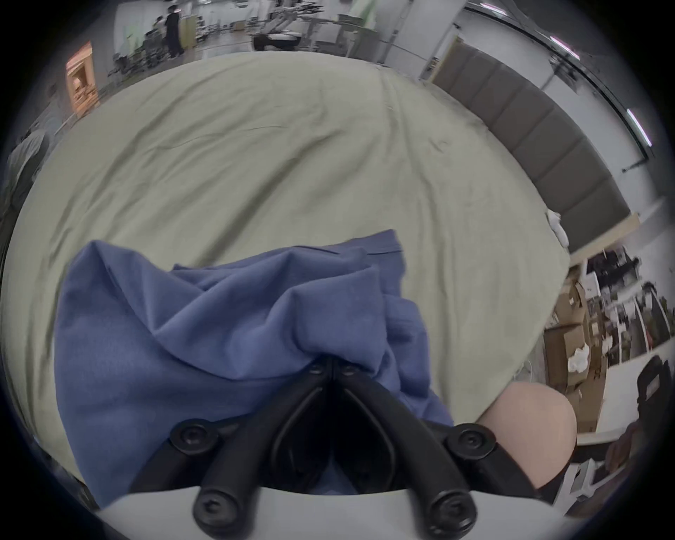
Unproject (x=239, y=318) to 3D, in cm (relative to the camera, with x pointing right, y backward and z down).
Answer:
(-5.4, -10.1, 2.6)

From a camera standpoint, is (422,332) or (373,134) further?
(373,134)

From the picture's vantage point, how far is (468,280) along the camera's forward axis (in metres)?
0.174

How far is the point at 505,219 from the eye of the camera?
10.22 inches

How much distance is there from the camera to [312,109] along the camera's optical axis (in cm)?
22.2

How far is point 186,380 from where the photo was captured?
0.258 feet

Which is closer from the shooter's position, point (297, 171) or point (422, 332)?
point (422, 332)

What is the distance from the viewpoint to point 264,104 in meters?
0.208

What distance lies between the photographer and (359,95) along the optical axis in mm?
289

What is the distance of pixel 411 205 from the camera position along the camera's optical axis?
187 millimetres

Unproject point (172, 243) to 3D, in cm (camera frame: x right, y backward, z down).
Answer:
(-12.2, -11.5, -2.0)

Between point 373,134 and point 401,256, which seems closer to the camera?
point 401,256

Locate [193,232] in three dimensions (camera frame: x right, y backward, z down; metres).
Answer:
(-0.107, -0.122, -0.029)

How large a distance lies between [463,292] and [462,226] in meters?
0.086

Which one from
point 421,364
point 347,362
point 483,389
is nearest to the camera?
point 347,362

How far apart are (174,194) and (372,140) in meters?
0.231

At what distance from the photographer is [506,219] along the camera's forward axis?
262 mm

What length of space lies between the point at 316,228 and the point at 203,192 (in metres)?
0.104

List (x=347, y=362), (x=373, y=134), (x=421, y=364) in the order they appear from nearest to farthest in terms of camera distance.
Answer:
(x=347, y=362)
(x=421, y=364)
(x=373, y=134)

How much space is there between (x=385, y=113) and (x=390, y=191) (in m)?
0.219

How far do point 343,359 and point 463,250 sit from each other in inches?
6.90

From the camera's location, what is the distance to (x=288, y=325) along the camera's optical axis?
0.098m

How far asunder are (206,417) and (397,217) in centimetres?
21.2
